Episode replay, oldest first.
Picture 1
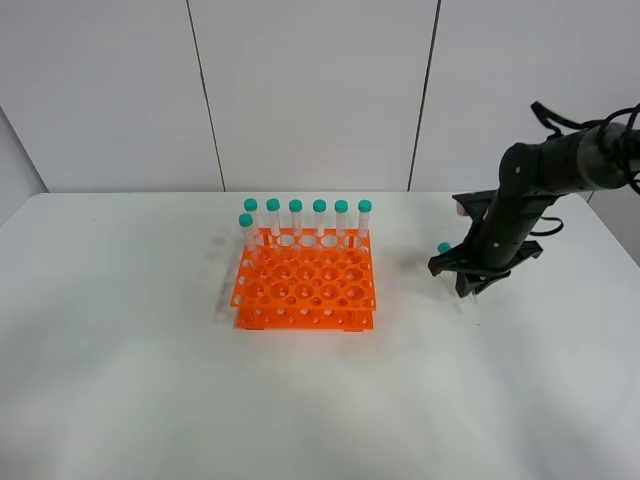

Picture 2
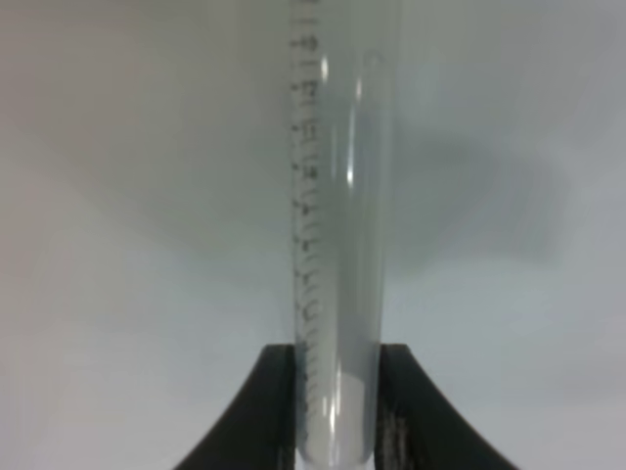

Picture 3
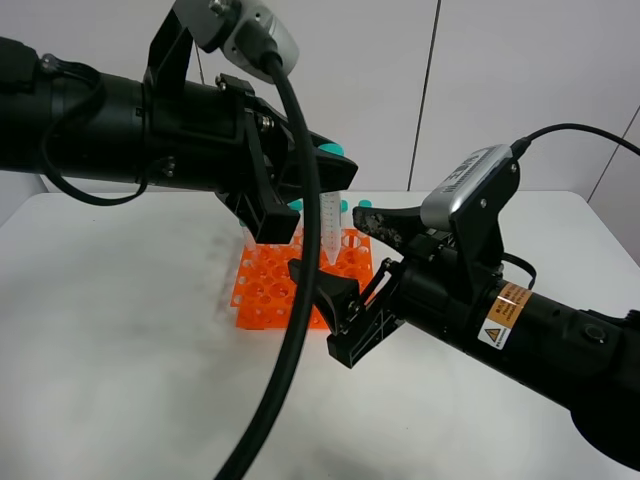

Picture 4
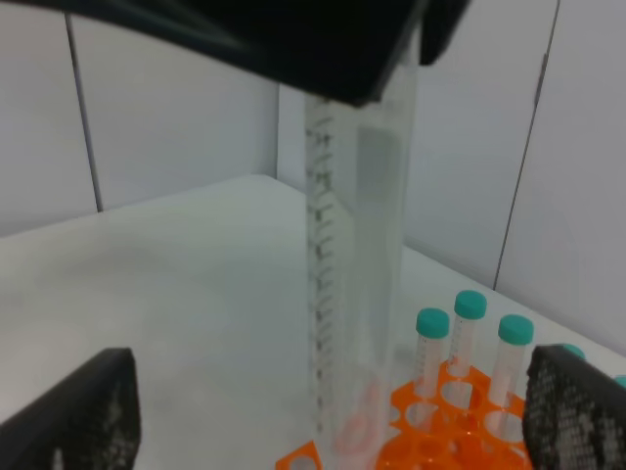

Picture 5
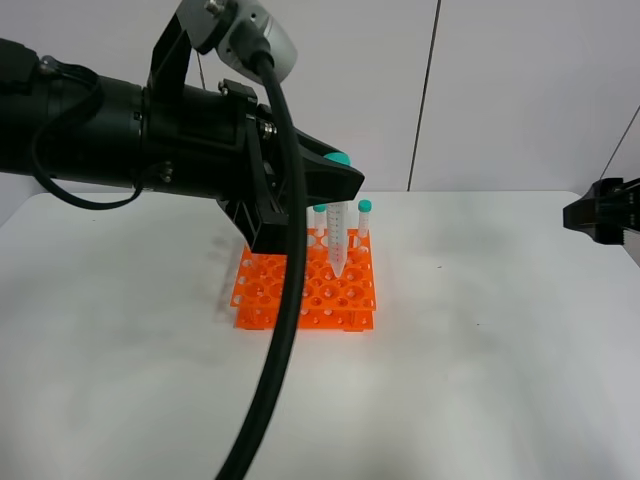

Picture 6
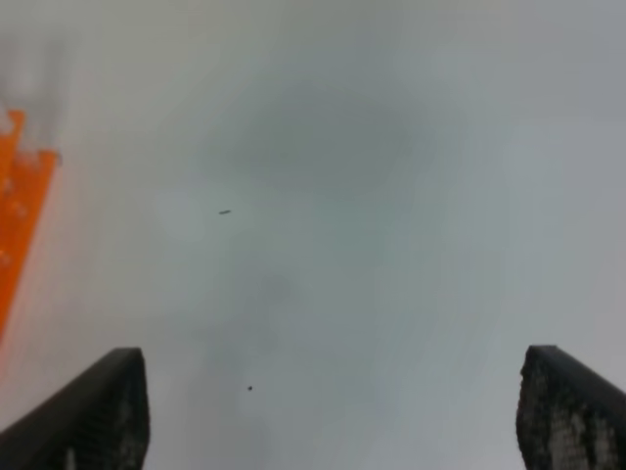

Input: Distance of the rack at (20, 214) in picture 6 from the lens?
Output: 14.7 in.
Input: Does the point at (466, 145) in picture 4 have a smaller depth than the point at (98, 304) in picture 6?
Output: No.
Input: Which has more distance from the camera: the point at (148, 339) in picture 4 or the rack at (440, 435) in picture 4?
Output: The point at (148, 339) in picture 4.
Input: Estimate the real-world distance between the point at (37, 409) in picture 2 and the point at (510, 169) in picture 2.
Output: 4.9 in.
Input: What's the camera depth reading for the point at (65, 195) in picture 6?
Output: 16.0 in.
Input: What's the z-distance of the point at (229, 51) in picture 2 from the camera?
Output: 4.7 in.
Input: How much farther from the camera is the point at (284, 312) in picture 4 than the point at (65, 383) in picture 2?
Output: 16.5 in.
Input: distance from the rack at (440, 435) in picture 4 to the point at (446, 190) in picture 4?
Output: 13.5 in.
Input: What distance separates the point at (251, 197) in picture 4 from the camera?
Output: 31.5 in.
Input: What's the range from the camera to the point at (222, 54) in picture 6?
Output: 18.0 in.
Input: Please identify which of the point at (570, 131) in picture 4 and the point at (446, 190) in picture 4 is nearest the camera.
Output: The point at (570, 131) in picture 4.
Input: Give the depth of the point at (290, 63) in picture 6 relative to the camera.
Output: 17.8 in.
